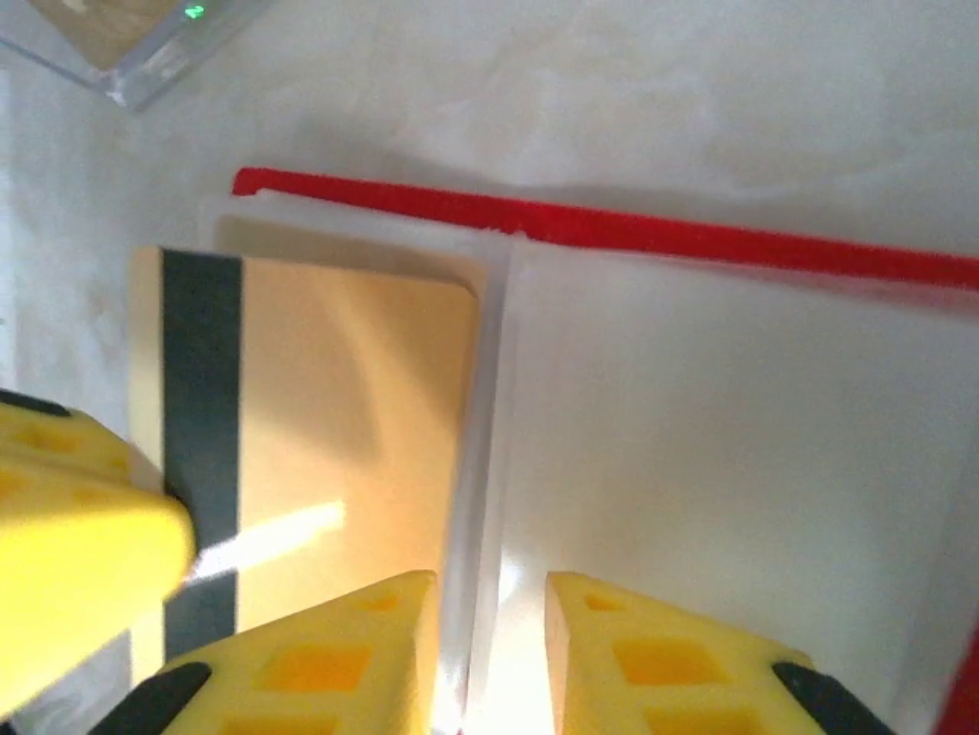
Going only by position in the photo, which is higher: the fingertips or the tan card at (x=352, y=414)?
the tan card at (x=352, y=414)
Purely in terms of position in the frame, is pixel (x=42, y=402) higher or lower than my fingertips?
higher
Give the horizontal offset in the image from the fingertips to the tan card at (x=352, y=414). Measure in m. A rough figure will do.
left: 0.02
